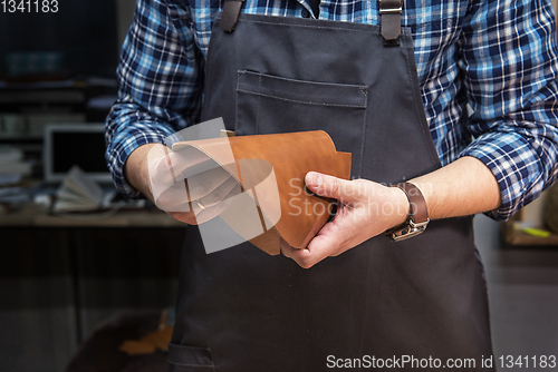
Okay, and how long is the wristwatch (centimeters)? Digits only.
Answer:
6.3
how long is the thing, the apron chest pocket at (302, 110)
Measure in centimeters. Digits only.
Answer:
16.5
